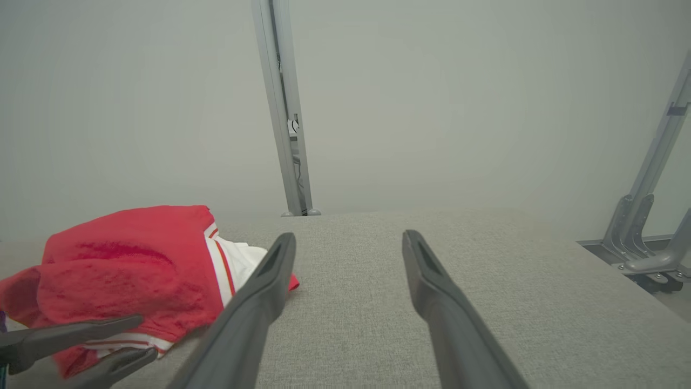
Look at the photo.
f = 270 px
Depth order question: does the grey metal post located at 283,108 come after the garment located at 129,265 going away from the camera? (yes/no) yes
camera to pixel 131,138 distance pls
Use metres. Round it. 0.65 metres
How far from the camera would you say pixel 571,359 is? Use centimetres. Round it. 20 centimetres
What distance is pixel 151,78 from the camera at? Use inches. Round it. 24 inches
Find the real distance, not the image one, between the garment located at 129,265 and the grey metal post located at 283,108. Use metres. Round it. 0.53 metres
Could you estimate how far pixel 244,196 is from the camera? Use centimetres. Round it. 72 centimetres
